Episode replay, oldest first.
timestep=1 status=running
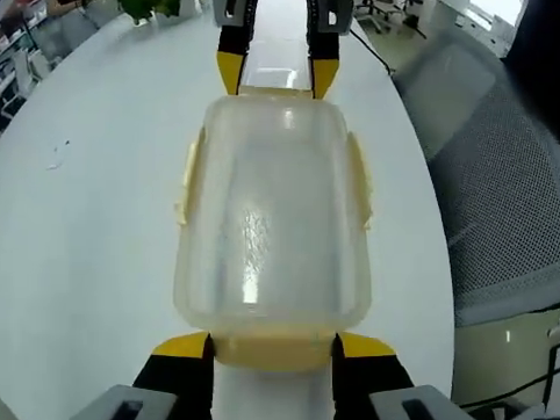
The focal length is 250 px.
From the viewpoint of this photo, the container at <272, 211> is 14.9 centimetres away.
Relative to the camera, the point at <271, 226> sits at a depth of 14.5 centimetres.
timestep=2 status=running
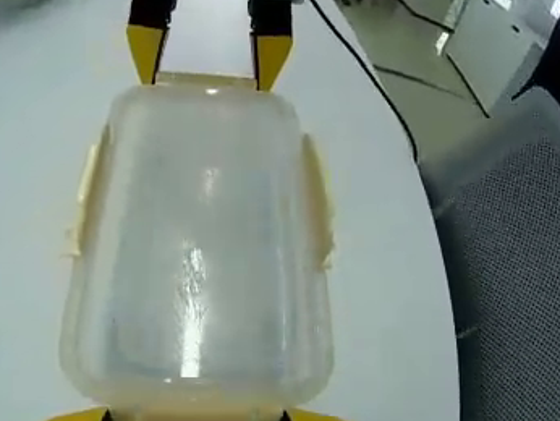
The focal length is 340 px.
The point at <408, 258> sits 28.4 centimetres from the camera.
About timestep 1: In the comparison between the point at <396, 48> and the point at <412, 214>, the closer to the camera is the point at <412, 214>.
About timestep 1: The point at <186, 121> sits 31.7 centimetres from the camera.
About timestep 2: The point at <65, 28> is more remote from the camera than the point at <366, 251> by 10.1 centimetres.
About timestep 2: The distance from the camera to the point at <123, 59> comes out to 34.7 centimetres.
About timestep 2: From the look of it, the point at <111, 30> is 38.4 centimetres from the camera.
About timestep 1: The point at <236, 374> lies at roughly 17.5 centimetres from the camera.
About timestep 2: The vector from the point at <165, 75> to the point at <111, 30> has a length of 30.4 centimetres.
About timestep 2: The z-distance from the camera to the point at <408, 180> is 33.6 centimetres.
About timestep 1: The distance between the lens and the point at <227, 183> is 15.6 centimetres.
